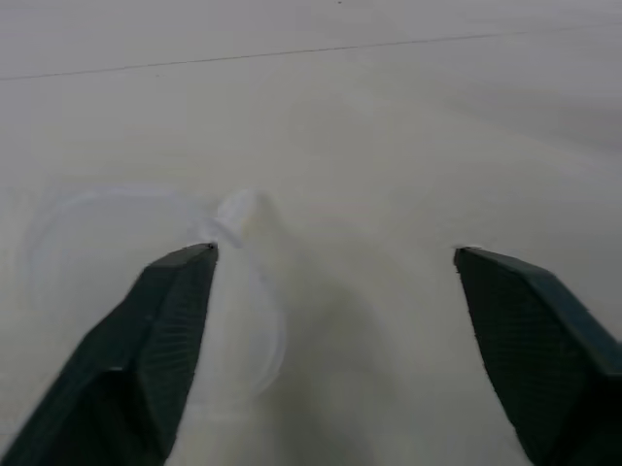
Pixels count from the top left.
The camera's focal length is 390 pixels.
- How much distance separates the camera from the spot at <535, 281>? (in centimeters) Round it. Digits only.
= 7
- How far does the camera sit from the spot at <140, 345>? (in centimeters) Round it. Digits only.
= 6
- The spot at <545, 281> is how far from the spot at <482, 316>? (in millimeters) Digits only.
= 20
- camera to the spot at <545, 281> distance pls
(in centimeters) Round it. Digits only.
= 7
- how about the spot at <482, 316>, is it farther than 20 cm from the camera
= no
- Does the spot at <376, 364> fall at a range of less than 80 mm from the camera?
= no
